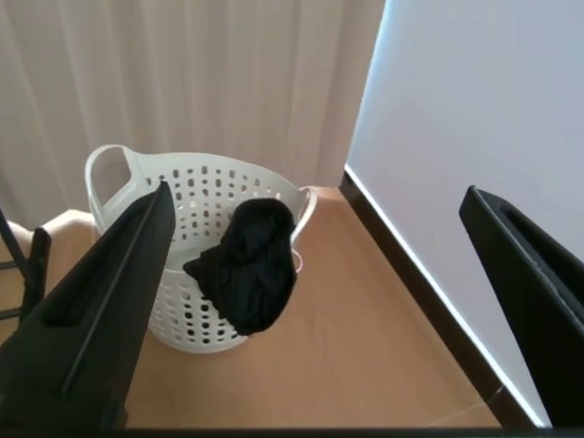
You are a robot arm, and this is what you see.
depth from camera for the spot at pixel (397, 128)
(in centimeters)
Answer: 108.4 cm
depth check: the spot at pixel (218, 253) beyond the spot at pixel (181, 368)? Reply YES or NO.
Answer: NO
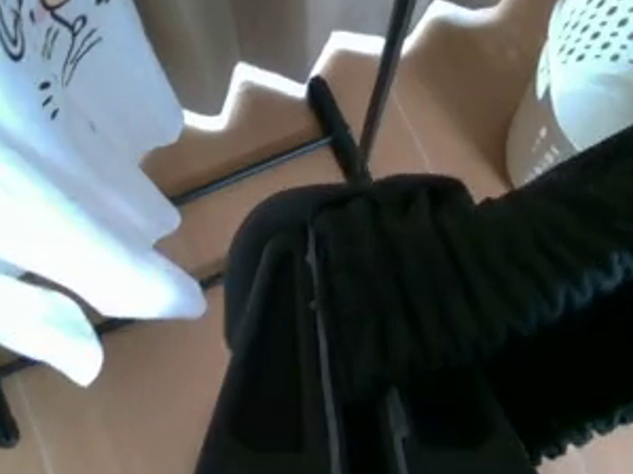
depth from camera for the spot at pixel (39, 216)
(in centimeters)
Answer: 39.8 cm
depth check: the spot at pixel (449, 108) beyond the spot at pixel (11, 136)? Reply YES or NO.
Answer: YES
